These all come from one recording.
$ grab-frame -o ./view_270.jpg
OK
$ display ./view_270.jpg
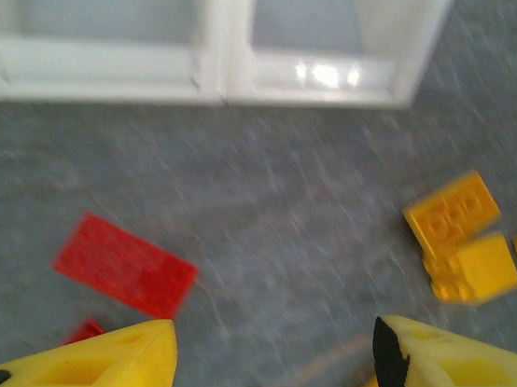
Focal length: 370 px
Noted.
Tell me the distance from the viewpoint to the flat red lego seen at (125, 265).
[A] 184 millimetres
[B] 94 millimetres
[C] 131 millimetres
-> A
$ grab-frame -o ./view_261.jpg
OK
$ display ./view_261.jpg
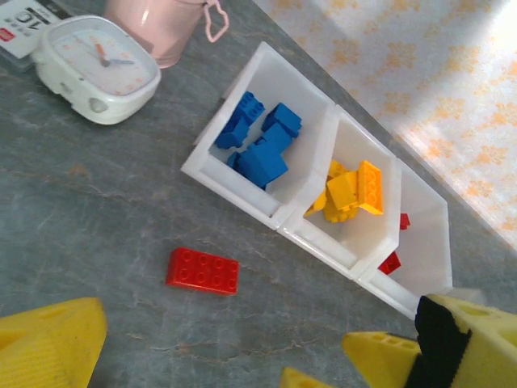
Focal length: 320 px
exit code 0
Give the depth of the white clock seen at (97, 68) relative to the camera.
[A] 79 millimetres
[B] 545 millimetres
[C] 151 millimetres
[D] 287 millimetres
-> D
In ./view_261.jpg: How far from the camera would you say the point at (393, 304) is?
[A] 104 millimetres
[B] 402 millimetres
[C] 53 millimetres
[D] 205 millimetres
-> B
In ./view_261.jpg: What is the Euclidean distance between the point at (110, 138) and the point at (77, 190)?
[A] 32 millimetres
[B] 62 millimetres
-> B
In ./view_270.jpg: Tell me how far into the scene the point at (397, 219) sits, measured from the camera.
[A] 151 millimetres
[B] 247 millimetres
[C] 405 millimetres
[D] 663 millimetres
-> B
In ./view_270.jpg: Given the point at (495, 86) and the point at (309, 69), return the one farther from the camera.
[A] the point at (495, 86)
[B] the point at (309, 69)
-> A
